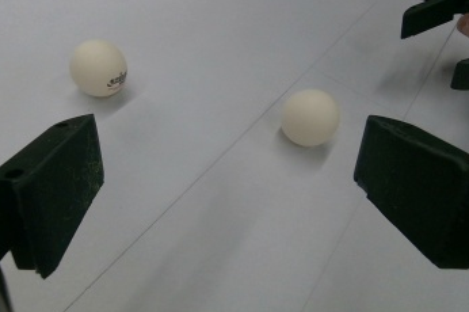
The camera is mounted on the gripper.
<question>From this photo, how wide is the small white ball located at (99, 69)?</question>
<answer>Around 3.6 cm.</answer>
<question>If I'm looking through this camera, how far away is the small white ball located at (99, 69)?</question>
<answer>Around 20.0 cm.</answer>
